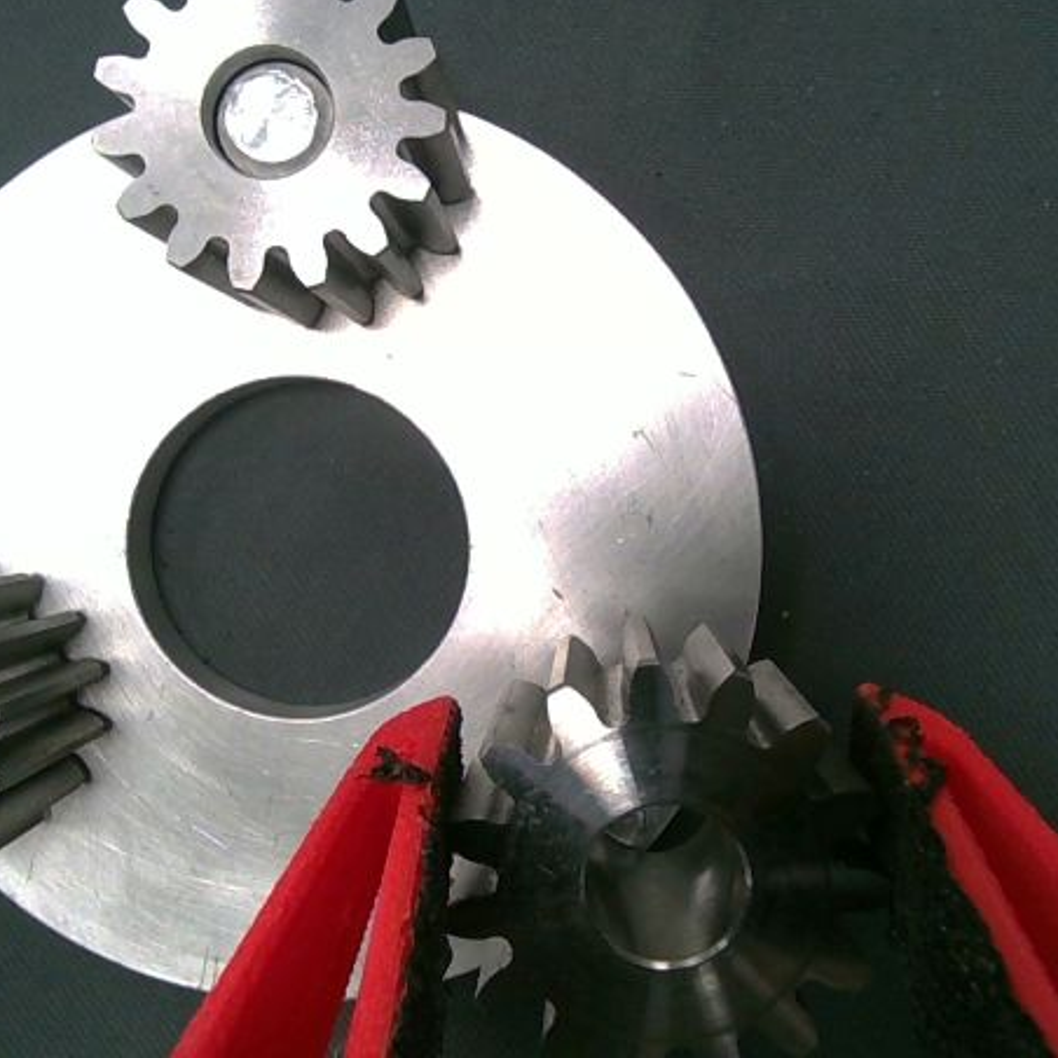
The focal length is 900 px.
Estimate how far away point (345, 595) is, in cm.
14.0
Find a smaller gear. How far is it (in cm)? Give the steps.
Position in the image: (661, 942)
Opposite edges: (455, 839), (850, 839)
Apparent size = 850 − 455 = 395 px
Physical size ≈ 3.7 cm
Depth = focal length × physical size / apparent size = 900 × 3.7 / 395 = 8.4 cm
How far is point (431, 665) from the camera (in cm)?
13.5
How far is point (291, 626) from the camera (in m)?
0.140
